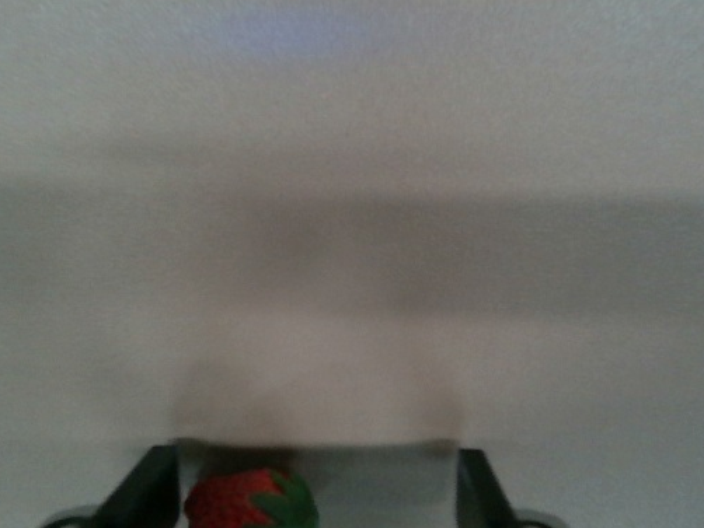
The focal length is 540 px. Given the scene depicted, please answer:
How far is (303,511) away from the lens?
142mm

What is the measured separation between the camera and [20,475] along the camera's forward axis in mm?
152

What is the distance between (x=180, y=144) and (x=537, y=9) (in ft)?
0.280

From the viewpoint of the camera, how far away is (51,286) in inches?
5.33

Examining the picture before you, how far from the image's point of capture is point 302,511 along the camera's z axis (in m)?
0.141

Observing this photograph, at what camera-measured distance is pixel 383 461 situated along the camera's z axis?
0.498 feet

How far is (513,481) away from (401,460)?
3.3 cm

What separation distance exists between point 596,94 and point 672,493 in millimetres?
118

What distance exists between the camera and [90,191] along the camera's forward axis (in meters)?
0.129

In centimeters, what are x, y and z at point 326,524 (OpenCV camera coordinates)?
(-0.8, 7.7, 15.9)

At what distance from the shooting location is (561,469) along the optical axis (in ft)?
0.503

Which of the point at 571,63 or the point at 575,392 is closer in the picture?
the point at 571,63

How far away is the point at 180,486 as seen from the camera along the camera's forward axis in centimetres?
15.5

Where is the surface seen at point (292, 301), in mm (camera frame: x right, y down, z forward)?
(-15, 10, 137)

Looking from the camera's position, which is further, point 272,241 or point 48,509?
point 48,509

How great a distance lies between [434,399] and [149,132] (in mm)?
98

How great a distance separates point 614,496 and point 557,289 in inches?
2.73

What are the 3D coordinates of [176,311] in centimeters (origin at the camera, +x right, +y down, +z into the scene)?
(-4.5, 1.2, 13.8)

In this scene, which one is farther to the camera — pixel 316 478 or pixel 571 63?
pixel 316 478

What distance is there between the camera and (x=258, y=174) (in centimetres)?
12.8

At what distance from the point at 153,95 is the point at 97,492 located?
0.366ft
